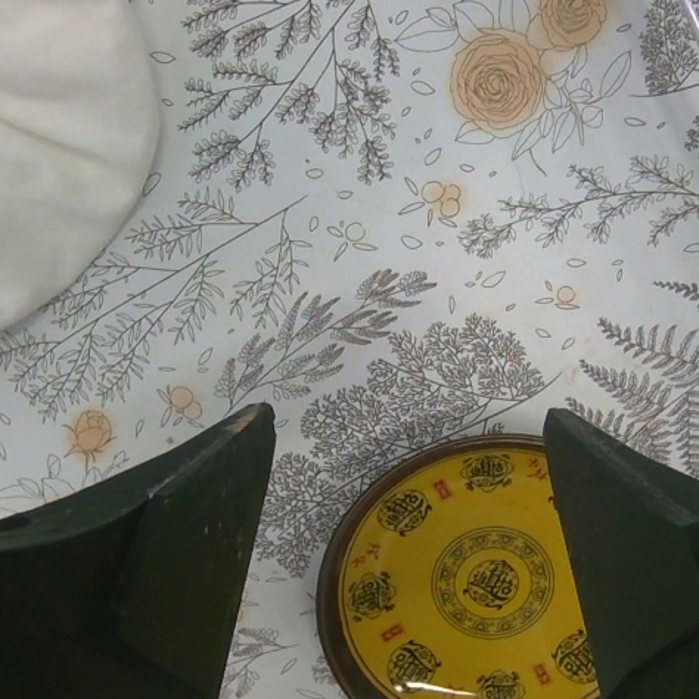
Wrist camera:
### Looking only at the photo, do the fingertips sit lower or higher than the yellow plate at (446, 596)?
higher

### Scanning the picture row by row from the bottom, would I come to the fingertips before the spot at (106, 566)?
no

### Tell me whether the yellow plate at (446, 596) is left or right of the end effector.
right

